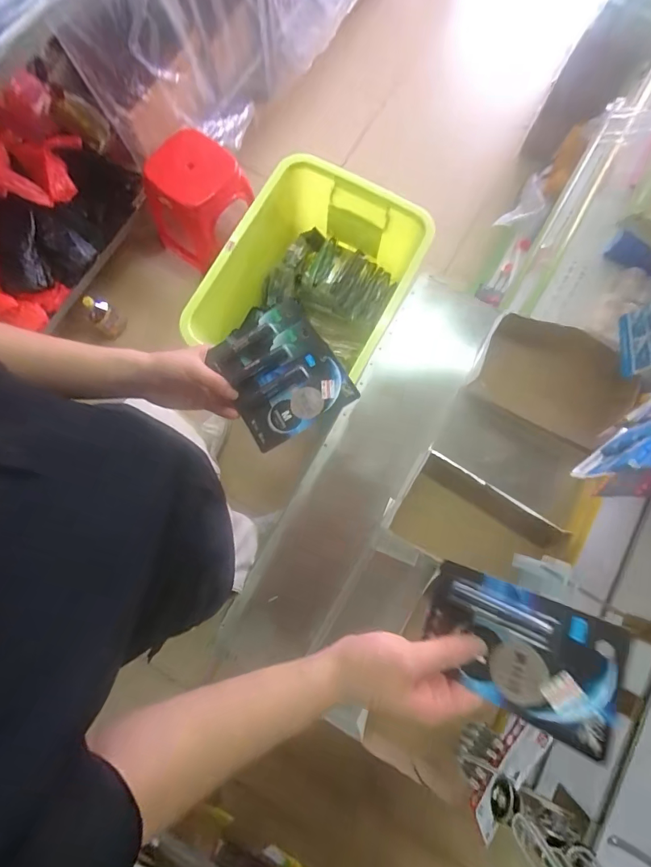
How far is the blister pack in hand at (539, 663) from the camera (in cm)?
29.7
